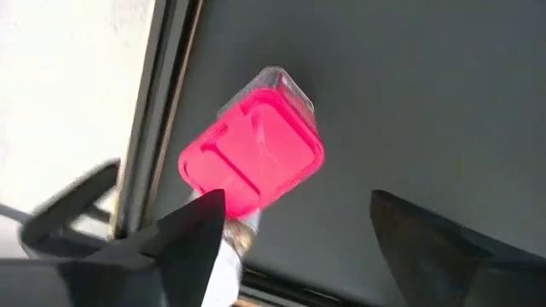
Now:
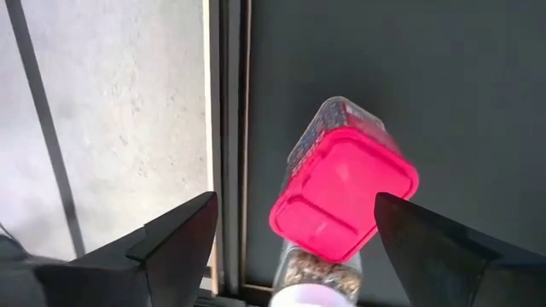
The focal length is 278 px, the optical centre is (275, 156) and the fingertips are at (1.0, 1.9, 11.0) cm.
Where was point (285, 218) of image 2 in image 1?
[194, 164]
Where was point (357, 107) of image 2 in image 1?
[292, 82]
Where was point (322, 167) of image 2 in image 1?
[240, 123]
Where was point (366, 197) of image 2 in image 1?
[275, 162]
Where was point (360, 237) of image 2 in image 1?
[262, 198]
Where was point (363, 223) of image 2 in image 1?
[267, 185]
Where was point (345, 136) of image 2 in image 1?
[270, 97]
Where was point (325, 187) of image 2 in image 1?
[239, 143]
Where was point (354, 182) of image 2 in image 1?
[266, 145]
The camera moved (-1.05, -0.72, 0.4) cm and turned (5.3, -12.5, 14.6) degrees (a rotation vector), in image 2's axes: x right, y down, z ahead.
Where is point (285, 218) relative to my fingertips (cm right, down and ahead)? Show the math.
In image 1: (194, 164)
Lens distortion: small
With the camera's turn undone = (194, 164) rotated by (-5.3, 12.5, -14.6) degrees = (263, 201)
Parallax in x = 263 − 285 = -22 px
Pixels from centre = 263 − 275 = -12 px
Depth = (focal length × move right − pixels from centre × move ahead) / parallax = (278 × (-1.05) − (-12) × 0.4) / (-22) = (-291.9 − (-4.8)) / (-22) = -287.1 / (-22) = 13.1 cm
Right of the camera = (x − centre x) × depth / focal length = (285 − 275) × 13.1 / 278 = 0.5 cm
Down from the camera = (y − centre y) × depth / focal length = (218 − 156) × 13.1 / 278 = 2.9 cm
From the fingertips = (right, down, depth) − fingertips = (0.5, 2.9, 13.1) − (1.0, 1.9, 11.0) = (-0.5, 1.0, 2.1) cm
If I closed now, would that point be between the fingertips? no
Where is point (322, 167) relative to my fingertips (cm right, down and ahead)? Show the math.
In image 1: (240, 123)
Lens distortion: small
With the camera's turn undone = (240, 123) rotated by (-5.3, 12.5, -14.6) degrees = (296, 151)
Parallax in x = 296 − 322 = -26 px
Pixels from centre = 296 − 275 = 21 px
Depth = (focal length × move right − pixels from centre × move ahead) / parallax = (278 × (-1.05) − 21 × 0.4) / (-26) = (-291.9 − 8.4) / (-26) = -300.3 / (-26) = 11.6 cm
Right of the camera = (x − centre x) × depth / focal length = (322 − 275) × 11.6 / 278 = 2.0 cm
Down from the camera = (y − centre y) × depth / focal length = (167 − 156) × 11.6 / 278 = 0.5 cm
From the fingertips = (right, down, depth) − fingertips = (2.0, 0.5, 11.6) − (1.0, 1.9, 11.0) = (1.0, -1.4, 0.6) cm
If I closed now, would that point be between the fingertips? maybe
